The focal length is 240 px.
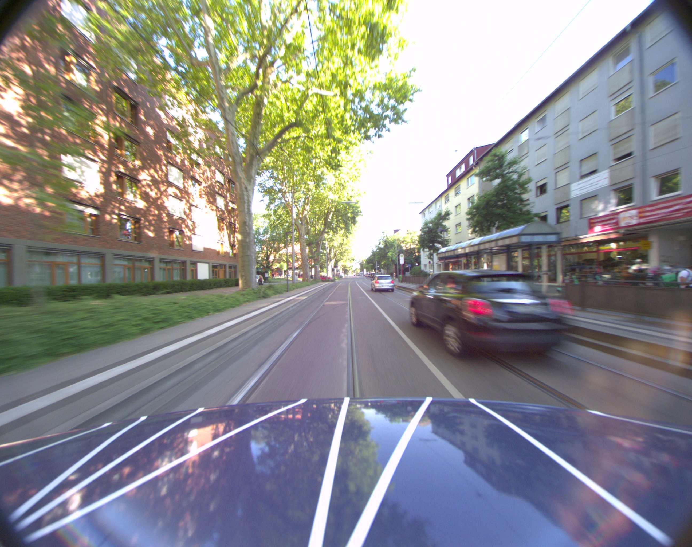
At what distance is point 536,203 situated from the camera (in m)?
21.2

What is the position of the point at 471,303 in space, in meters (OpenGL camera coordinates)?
(2.28, -0.49, -4.45)

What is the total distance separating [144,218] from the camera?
1959 centimetres

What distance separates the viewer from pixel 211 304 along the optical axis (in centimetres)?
881

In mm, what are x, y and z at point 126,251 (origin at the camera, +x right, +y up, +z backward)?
(-16322, 1797, -17969)

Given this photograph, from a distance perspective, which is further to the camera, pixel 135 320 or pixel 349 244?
pixel 349 244

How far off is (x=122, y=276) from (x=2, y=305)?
8.42m

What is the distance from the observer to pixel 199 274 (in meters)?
26.8

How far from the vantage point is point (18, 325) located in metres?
4.11

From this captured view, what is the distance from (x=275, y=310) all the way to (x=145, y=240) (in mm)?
17566

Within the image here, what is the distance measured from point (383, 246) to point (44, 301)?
2388 inches

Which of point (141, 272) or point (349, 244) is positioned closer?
point (141, 272)

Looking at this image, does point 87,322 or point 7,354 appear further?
point 87,322

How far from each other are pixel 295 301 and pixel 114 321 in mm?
7216

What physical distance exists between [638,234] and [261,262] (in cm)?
7799

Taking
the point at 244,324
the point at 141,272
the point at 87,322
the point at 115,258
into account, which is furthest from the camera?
the point at 141,272

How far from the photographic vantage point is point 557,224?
1914 cm

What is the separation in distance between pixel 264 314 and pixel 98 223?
16.2 metres

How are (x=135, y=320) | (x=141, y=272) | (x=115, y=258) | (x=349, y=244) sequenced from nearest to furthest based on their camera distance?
(x=135, y=320) < (x=115, y=258) < (x=141, y=272) < (x=349, y=244)

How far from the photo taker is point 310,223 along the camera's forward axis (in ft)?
164

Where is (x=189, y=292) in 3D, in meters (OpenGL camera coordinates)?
(-14.38, -1.45, -22.13)

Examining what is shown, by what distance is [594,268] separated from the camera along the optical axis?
16658mm

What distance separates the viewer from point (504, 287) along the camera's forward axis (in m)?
3.50
